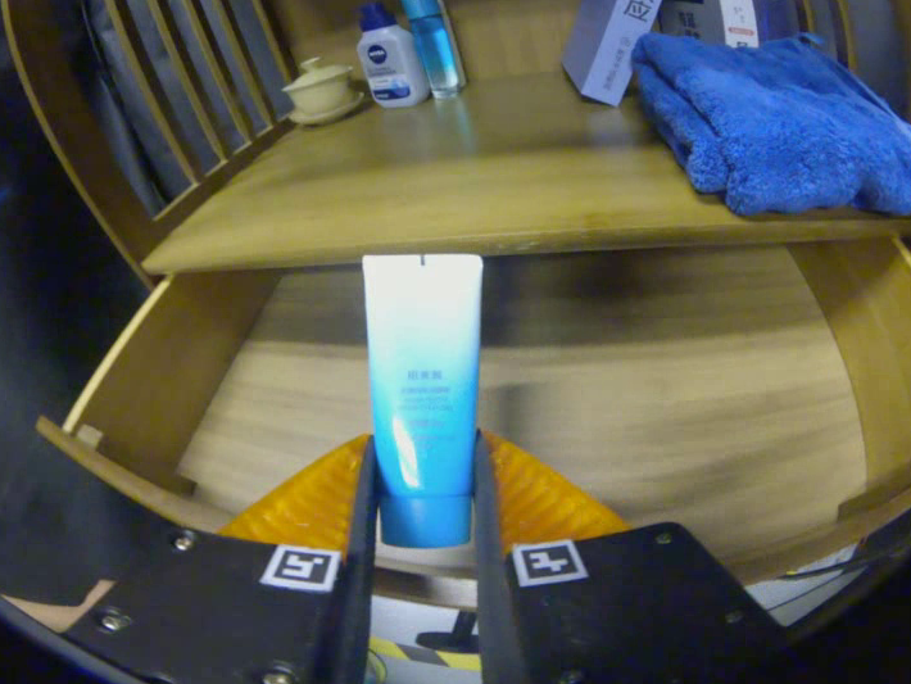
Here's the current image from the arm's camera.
Hey, can you tell me whether the open wooden drawer at x=648, y=408 is closer to the camera or farther from it than the lidded cup at x=321, y=87?
Answer: closer
In the photo, is the open wooden drawer at x=648, y=408 right or left of the small white bottle at x=390, y=59?
Answer: right
In comparison with the open wooden drawer at x=648, y=408, is the lidded cup at x=321, y=87 positioned left or right in the photo?
Answer: left
Taking the open wooden drawer at x=648, y=408 as the reference point, is the blue-and-white tube at x=422, y=370 to the right or to the left in the picture?
Answer: left
In camera depth, does carrying the blue-and-white tube at x=422, y=370 to the small white bottle at x=390, y=59 take it farther from the lens or closer to the lens?
Answer: farther
Would the blue-and-white tube at x=422, y=370 turn out narrow enough for fingers spreading to 4.8 cm?
Answer: yes
Which is it in the photo: is the lidded cup at x=321, y=87 up or down from the blue-and-white tube at x=422, y=370?
Answer: up
